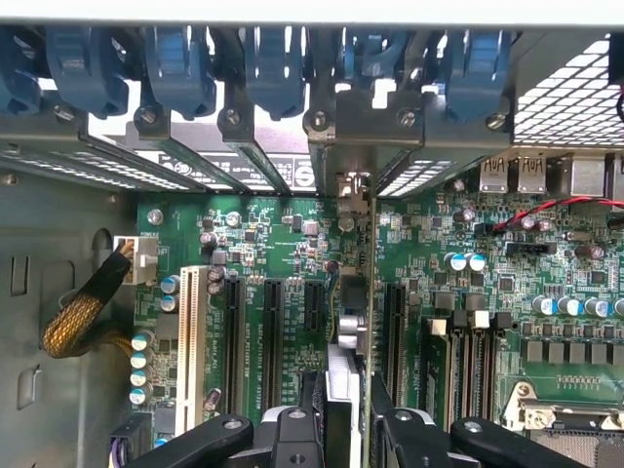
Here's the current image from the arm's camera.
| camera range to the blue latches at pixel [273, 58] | 7.5 cm |
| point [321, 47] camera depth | 8.4 cm |
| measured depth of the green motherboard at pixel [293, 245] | 20.1 cm |
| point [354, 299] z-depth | 13.6 cm |
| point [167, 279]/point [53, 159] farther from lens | point [167, 279] |
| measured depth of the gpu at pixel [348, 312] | 14.1 cm |
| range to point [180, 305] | 19.0 cm |
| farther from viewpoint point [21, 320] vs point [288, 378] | point [288, 378] |
